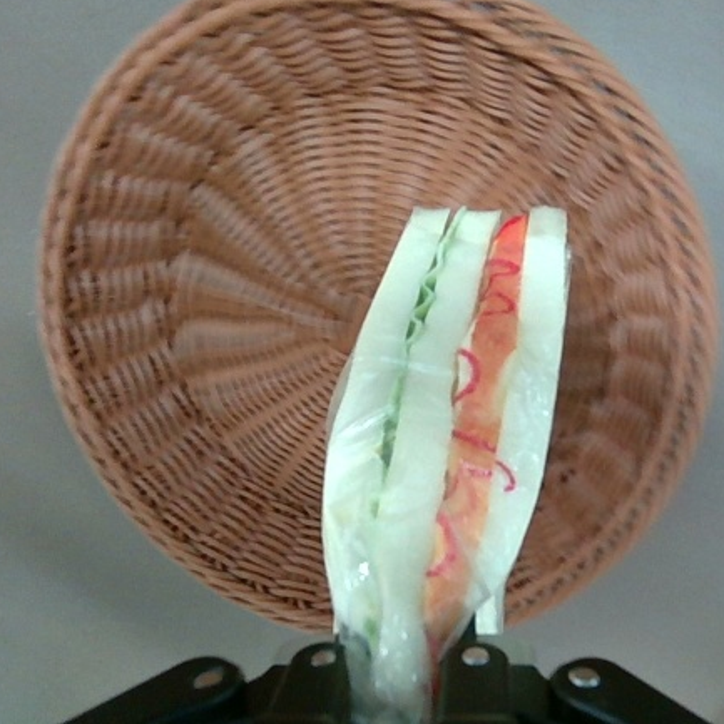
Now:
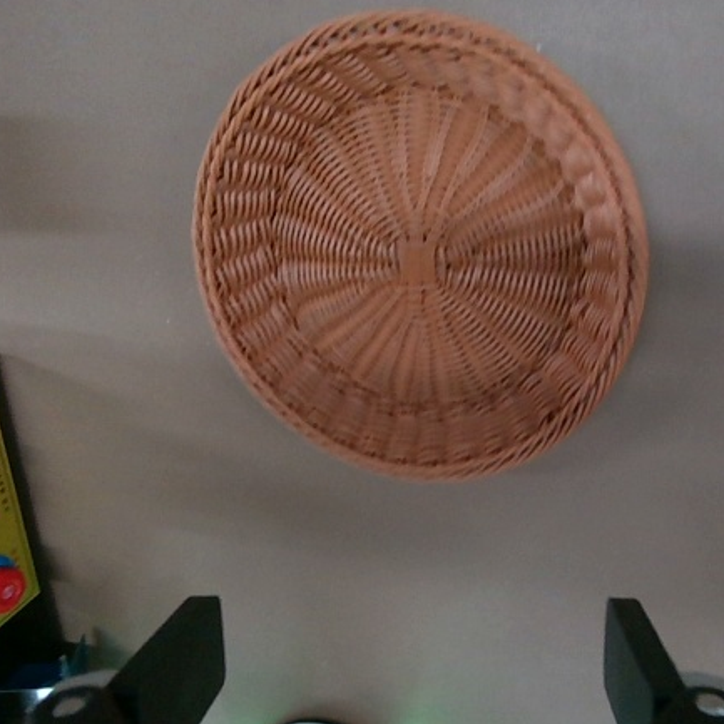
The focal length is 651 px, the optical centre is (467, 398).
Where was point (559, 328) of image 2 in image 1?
hidden
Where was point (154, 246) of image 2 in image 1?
[1, 150]
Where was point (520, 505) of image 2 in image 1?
hidden
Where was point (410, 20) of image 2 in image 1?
[510, 10]
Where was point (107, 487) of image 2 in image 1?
out of view
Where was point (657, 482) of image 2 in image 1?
hidden
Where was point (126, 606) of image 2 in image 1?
out of view
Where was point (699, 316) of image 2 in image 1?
[695, 529]
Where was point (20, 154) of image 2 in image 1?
out of view
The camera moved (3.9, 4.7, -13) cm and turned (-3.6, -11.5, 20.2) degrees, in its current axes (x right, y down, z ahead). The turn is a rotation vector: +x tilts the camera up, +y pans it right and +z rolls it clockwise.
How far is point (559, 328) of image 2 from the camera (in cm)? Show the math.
Same point in image 1: hidden, so can't triangulate
Estimated depth ≈ 44.7 cm
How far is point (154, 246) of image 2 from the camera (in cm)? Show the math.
Same point in image 1: (1, 150)
Lens distortion: small
Without the rotation = (1, 150) rotated by (3.6, 11.5, -20.2) degrees = (113, 274)
Shift in x = 113 − 154 = -41 px
Pixels from centre = 113 − 467 = -354 px
Depth = (focal length × move right − pixels from centre × move ahead) / shift = (651 × 3.9 − (-354) × (-13)) / (-41) = (2538.9 − 4602) / (-41) = -2063.1 / (-41) = 50.3 cm
